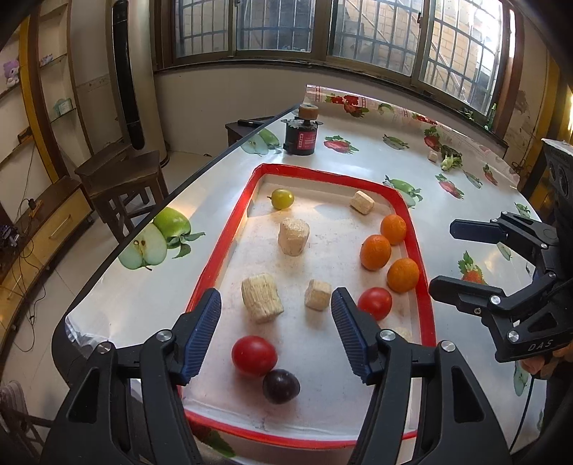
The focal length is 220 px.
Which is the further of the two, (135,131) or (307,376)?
(135,131)

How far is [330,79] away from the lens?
42.33 inches

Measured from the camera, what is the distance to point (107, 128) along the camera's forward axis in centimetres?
131.7

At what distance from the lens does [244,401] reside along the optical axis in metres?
0.130

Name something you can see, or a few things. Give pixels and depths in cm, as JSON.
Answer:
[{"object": "wooden stool", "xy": [122, 179], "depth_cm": 82.7}, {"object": "dark plum", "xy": [281, 386], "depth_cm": 12.0}, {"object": "yellow-green fruit", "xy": [282, 199], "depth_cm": 26.1}, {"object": "brown cap", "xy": [308, 111], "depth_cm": 32.7}, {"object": "red-rimmed tray", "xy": [229, 247], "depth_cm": 21.3}]

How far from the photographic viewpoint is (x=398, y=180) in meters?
0.352

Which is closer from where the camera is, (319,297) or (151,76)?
(319,297)

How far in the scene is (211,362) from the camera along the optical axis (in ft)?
0.488

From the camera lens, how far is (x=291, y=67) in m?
1.097

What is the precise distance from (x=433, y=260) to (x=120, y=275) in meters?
0.366

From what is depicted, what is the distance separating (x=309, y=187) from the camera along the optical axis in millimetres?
301

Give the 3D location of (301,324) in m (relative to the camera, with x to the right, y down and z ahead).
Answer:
(0.022, 0.077, 0.177)

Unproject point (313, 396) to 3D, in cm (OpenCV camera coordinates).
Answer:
(3.0, 12.5, 13.4)

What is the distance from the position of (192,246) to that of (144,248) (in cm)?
5.5

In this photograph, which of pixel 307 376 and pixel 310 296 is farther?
pixel 310 296

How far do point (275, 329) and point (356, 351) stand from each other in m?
0.109

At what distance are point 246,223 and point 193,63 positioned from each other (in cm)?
175.2

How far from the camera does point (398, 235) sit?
8.93 inches
